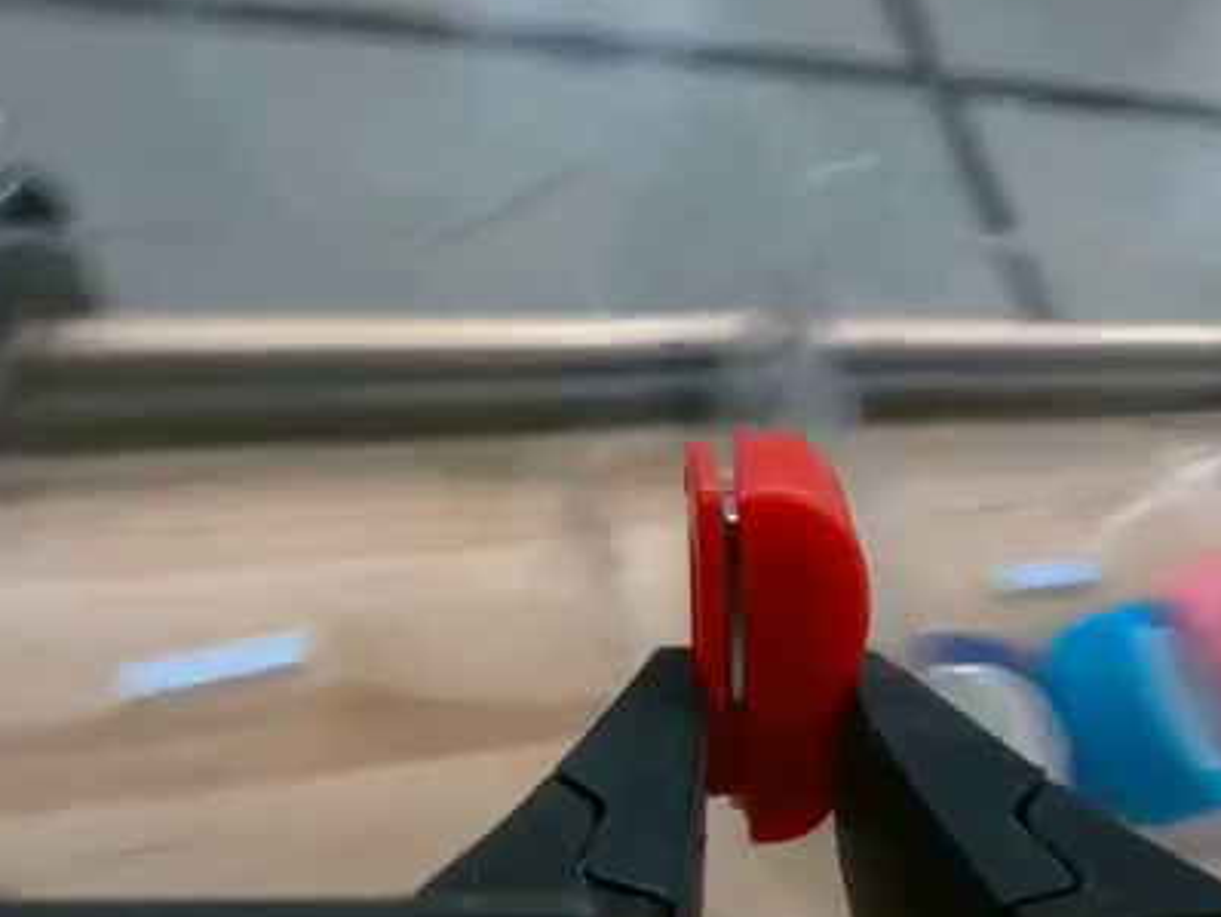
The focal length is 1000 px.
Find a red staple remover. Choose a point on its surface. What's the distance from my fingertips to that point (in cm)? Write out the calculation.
Where the fingertips would meet: at (759, 711), depth ≈ 11.0 cm
Red staple remover: at (774, 627), depth ≈ 9.2 cm
Ahead = object depth - fingertip depth = 9.2 - 11.0 = -1.8 cm
Right of the fingertips ≈ 0.0 cm
Down from the fingertips ≈ -1.1 cm
Distance = √(ahead² + right² + down²) = √((-1.8)² + 0.0² + (-1.1)²) = 2.1 cm
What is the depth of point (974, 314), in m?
0.391
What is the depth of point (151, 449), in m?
0.268
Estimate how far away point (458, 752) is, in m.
0.255
